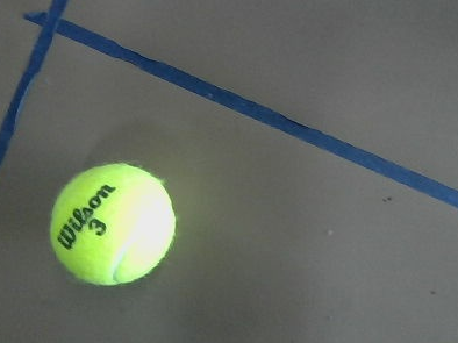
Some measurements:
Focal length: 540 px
What's the minimum gripper opening that fits around the tennis ball at (112,227), in centimetres?
6.6 cm.

